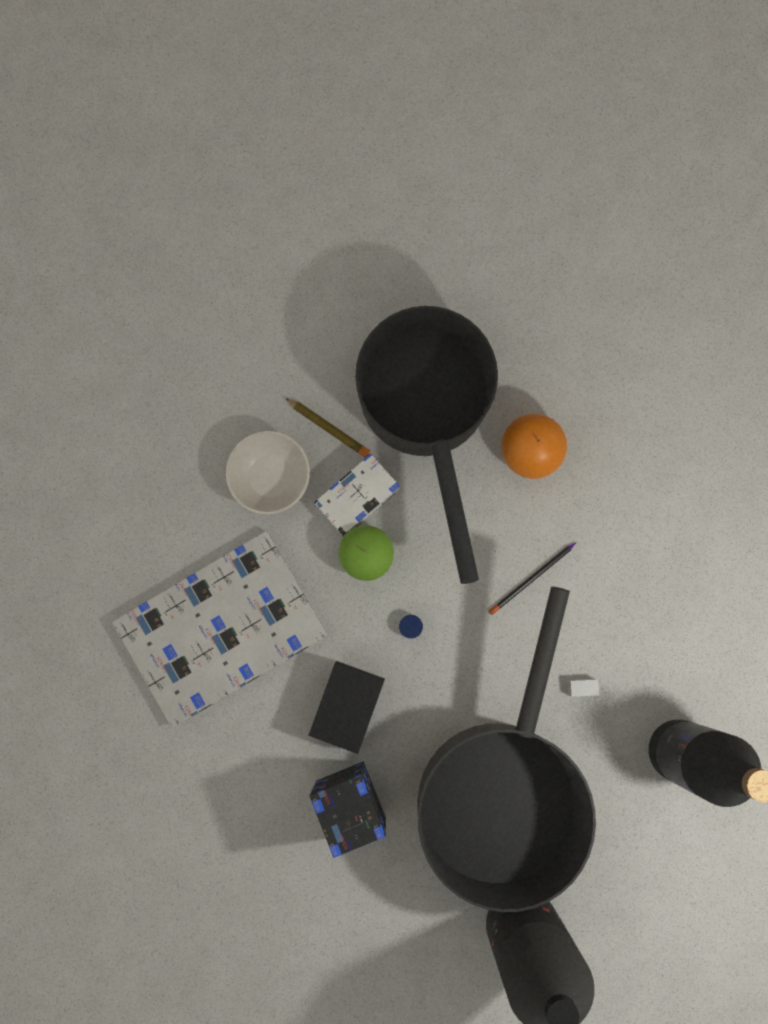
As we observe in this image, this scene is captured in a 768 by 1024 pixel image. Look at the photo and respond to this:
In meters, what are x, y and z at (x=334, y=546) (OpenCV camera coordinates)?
(-0.062, 0.043, 1.362)

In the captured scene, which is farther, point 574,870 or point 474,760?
point 474,760

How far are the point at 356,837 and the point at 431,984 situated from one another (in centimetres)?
24.7

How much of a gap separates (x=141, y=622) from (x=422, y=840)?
432 mm

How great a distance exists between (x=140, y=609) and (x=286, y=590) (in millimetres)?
182

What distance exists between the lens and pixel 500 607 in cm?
134.7

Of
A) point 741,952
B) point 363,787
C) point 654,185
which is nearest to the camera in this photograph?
point 363,787

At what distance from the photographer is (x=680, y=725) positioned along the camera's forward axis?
127.9cm

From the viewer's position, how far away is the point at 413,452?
4.420ft

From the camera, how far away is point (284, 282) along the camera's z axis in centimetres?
139.8

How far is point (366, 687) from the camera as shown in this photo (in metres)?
1.294

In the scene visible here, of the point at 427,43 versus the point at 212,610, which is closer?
the point at 212,610

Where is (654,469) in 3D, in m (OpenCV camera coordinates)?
(0.342, -0.054, 1.371)

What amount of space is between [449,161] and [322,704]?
0.716 meters

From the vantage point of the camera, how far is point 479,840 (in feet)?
4.330

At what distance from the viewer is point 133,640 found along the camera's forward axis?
1336 millimetres

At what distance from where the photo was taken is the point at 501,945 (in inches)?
45.95

